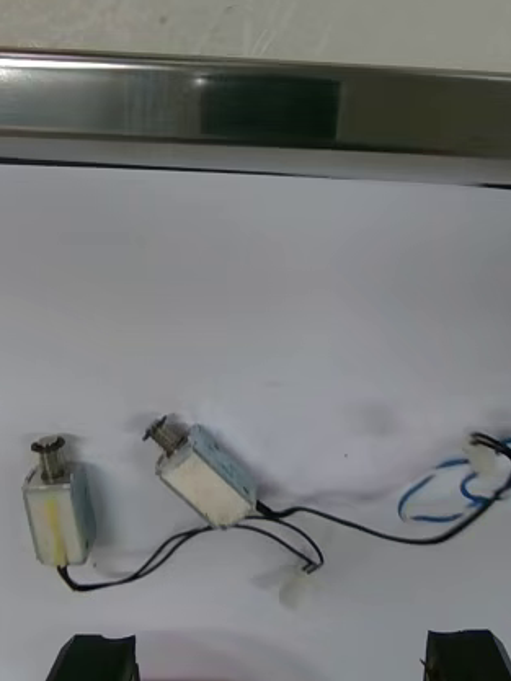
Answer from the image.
pixel x=335, y=500 depth estimate	149 millimetres
pixel x=417, y=255 depth from viewpoint	129 millimetres
pixel x=35, y=412 or pixel x=464, y=110 in front	pixel x=464, y=110
camera range to pixel x=356, y=178	121 millimetres
pixel x=288, y=116 observed depth	96 millimetres
pixel x=391, y=170 camera range	111 millimetres
pixel x=335, y=500–pixel x=356, y=178 distance	73 millimetres
